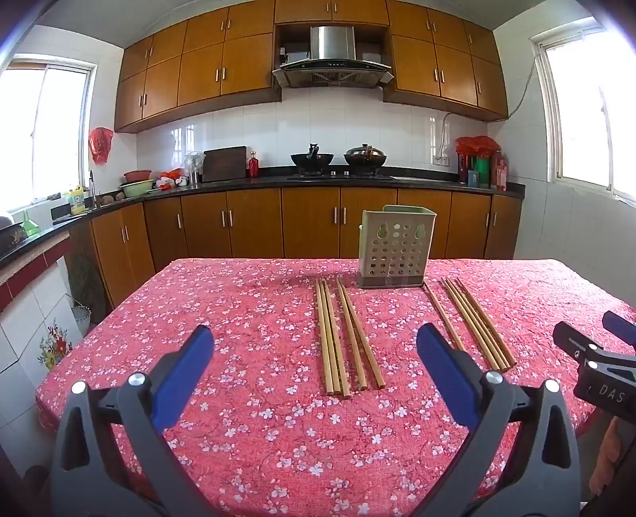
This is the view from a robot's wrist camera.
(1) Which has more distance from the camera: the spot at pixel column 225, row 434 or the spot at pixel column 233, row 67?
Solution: The spot at pixel column 233, row 67.
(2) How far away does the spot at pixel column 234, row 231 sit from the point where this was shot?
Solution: 1.578m.
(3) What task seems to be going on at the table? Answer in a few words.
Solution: Sorting chopsticks into a holder
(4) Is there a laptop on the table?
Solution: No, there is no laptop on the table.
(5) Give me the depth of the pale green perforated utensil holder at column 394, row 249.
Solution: 0.406m.
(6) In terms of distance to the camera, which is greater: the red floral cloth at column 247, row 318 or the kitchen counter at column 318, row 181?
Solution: The kitchen counter.
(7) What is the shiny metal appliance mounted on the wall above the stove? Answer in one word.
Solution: Hood
